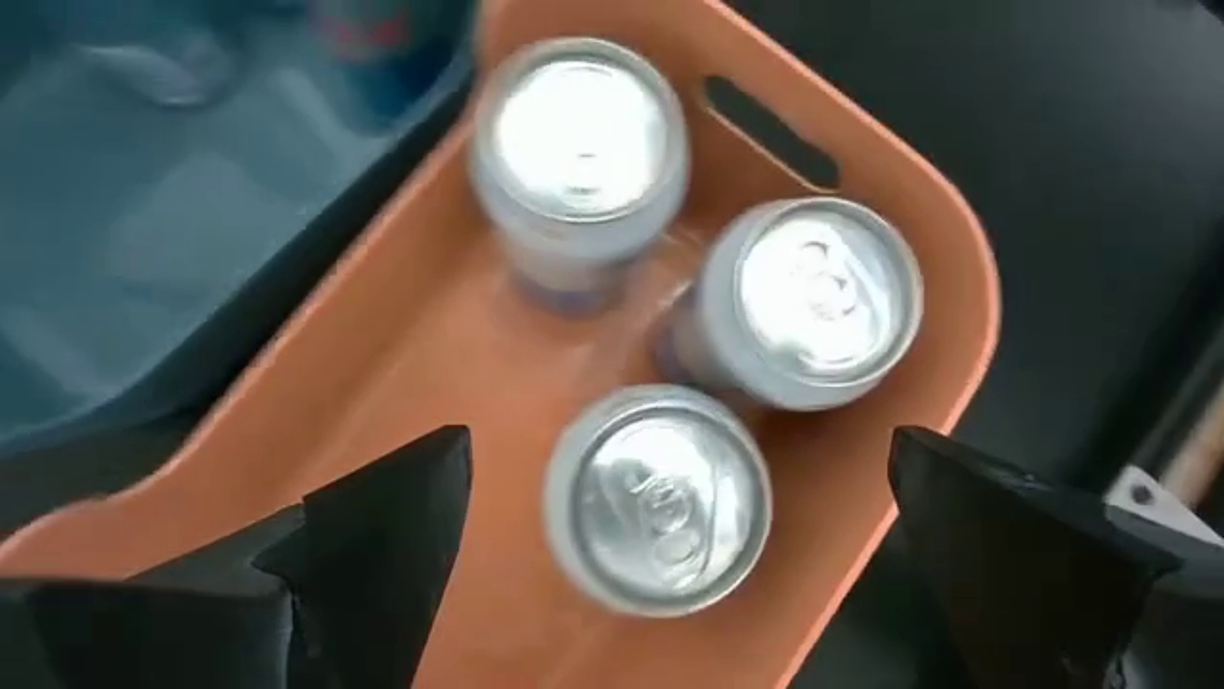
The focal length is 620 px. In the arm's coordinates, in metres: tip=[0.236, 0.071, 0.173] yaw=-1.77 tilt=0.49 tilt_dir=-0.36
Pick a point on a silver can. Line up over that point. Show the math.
Silver can: at (796, 316)
Spot straight below the gripper: (640, 444)
Offset right in the image ~ 0.044 m
Offset up in the image ~ 0.035 m
Image right, in the arm's axes = (cos(yaw), sin(yaw)) = (cos(-1.77), sin(-1.77)) = (-0.198, -0.980)
Image up, in the arm's axes = (-sin(yaw), cos(yaw)) = (0.980, -0.198)
Move = offset right * image right + offset up * image up = 0.044 * (-0.198, -0.980) + 0.035 * (0.980, -0.198) = (0.026, -0.050) m
New position = tip + move = (0.236, 0.071) + (0.026, -0.050) = (0.262, 0.021) m
Distance to move = sqrt(0.026**2 + (-0.050)**2) = 0.056 m
Lined up to begin with (within 0.02 m)? 0.056 >= 0.02, so no
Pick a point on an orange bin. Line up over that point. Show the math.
Orange bin: at (414, 351)
Spot straight below the gripper: (640, 444)
Offset right in the image ~ -0.090 m
Offset up in the image ~ 0.038 m
Image right, in the arm's axes = (cos(yaw), sin(yaw)) = (cos(-1.77), sin(-1.77)) = (-0.198, -0.980)
Image up, in the arm's axes = (-sin(yaw), cos(yaw)) = (0.980, -0.198)
Move = offset right * image right + offset up * image up = -0.090 * (-0.198, -0.980) + 0.038 * (0.980, -0.198) = (0.055, 0.081) m
New position = tip + move = (0.236, 0.071) + (0.055, 0.081) = (0.291, 0.152) m
Distance to move = sqrt(0.055**2 + 0.081**2) = 0.098 m
Lined up to begin with (within 0.02 m)? 0.098 >= 0.02, so no
